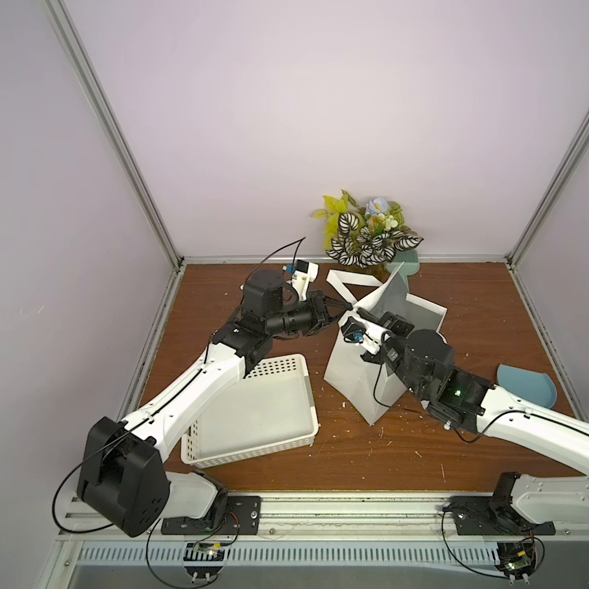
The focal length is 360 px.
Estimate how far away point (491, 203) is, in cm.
108.6
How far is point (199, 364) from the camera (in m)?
0.527
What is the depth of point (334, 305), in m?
0.717
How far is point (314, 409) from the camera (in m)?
0.817
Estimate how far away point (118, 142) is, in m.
0.909
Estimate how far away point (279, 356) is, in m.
0.914
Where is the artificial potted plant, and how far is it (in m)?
(369, 235), 0.947 m
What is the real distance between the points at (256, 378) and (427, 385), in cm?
51.2
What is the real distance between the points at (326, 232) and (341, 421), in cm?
52.3
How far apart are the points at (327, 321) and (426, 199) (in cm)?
61.4
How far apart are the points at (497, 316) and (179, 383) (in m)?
0.942
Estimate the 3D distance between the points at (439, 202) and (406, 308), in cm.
41.9
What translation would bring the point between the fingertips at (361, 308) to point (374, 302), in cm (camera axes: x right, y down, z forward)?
3.3, -1.2, 5.2
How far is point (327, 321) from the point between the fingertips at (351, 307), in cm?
7.8
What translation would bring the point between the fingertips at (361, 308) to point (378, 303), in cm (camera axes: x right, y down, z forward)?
4.3, -1.0, 6.5
